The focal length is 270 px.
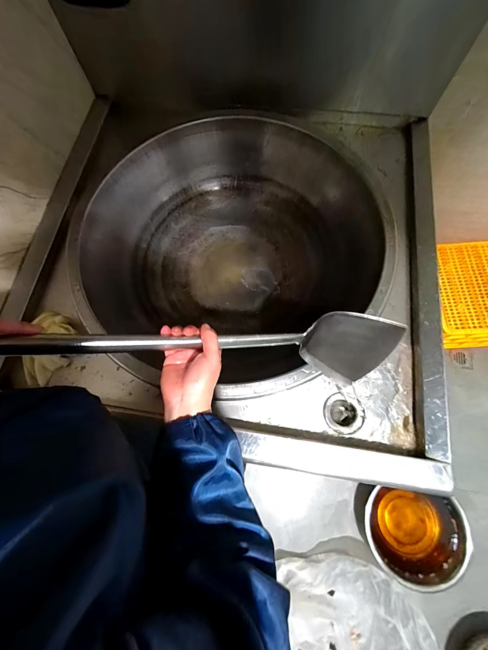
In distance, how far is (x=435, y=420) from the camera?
51.7 centimetres

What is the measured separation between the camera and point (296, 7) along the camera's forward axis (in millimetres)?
578

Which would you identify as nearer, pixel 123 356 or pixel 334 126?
pixel 123 356

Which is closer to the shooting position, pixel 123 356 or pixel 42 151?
pixel 123 356

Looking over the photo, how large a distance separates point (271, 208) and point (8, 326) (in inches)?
28.54

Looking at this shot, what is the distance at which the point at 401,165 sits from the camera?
719 mm

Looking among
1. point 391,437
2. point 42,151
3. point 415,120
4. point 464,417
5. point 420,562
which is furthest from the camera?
point 464,417

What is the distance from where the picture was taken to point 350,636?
3.066 feet

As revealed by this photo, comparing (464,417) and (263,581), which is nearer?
(263,581)

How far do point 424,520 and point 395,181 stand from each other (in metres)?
1.240

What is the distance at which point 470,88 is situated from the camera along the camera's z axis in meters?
0.657

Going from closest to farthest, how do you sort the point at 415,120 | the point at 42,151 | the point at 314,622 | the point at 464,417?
the point at 42,151
the point at 415,120
the point at 314,622
the point at 464,417

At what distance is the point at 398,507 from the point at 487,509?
36.0cm

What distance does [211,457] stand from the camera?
268mm

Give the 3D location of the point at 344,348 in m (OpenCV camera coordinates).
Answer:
(0.172, 0.040, 0.457)

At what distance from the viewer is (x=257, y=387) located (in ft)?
1.734

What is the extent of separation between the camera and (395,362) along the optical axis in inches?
23.15

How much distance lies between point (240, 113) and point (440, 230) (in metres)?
0.923

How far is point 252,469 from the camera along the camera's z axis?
3.779 ft

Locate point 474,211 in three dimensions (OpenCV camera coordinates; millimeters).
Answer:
(889, -438, 1025)

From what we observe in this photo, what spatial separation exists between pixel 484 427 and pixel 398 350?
109.7cm

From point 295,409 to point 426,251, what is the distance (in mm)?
473

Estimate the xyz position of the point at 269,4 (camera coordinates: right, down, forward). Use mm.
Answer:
(51, -647, 537)
